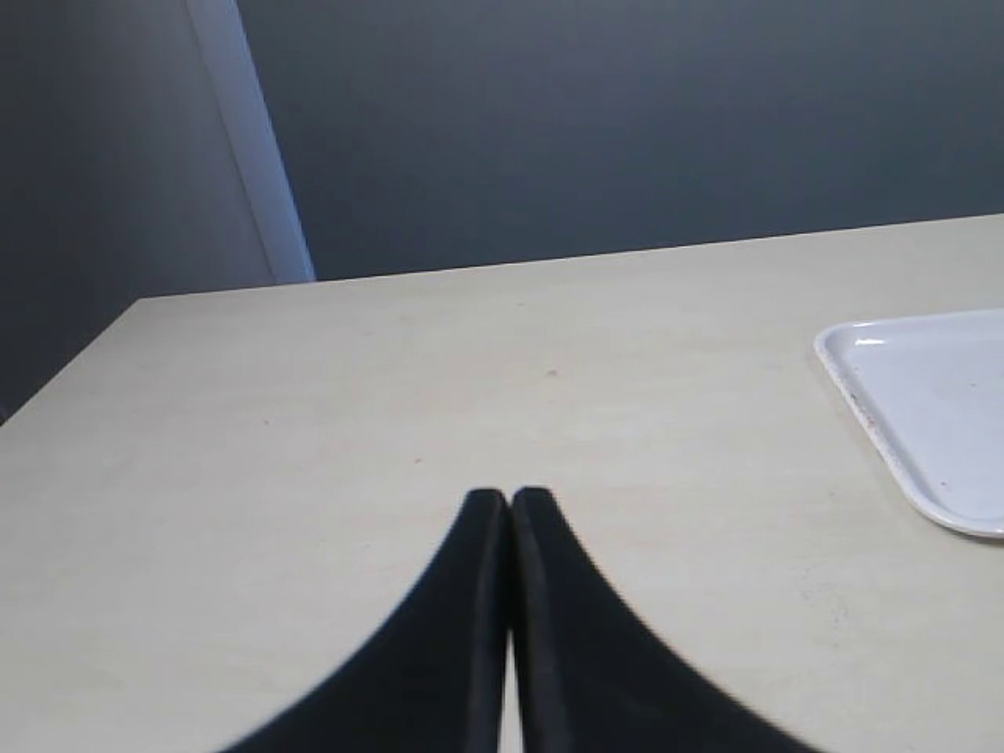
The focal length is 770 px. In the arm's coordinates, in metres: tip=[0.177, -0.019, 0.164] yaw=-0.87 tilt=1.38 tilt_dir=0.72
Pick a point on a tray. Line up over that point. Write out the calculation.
Tray: pixel (942, 414)
Going straight down, the gripper lands: below the image
Gap right in the image ≈ 0.228 m
Gap up in the image ≈ 0.266 m
Image right, in the arm's axes = (cos(yaw), sin(yaw)) = (cos(-0.87), sin(-0.87)) = (0.645, -0.764)
Image up, in the arm's axes = (-sin(yaw), cos(yaw)) = (0.764, 0.645)
Move = gap right * image right + gap up * image up = 0.228 * (0.645, -0.764) + 0.266 * (0.764, 0.645) = (0.350, -0.003) m
New position = tip + move = (0.177, -0.019) + (0.350, -0.003) = (0.527, -0.022) m
Length of the move = sqrt(0.350^2 + (-0.003)^2) = 0.350 m
Lined up before moving (within 0.02 m)? 0.350 >= 0.02, so no
